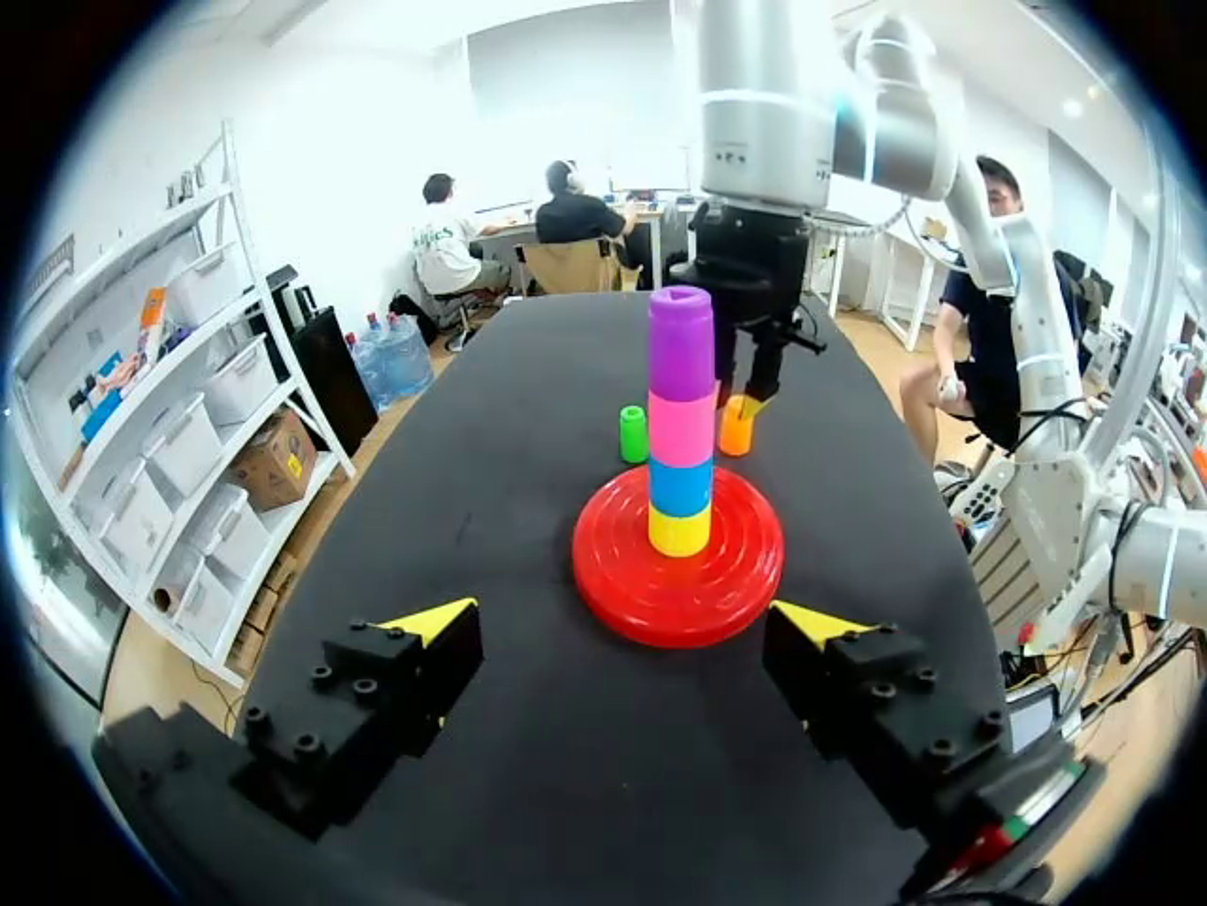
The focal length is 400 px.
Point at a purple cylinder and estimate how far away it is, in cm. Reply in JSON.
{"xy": [681, 310], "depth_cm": 17.8}
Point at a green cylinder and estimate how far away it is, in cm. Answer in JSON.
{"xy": [634, 433], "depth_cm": 38.2}
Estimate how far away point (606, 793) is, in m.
0.179
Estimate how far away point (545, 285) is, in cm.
180.7
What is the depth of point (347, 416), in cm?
155.6
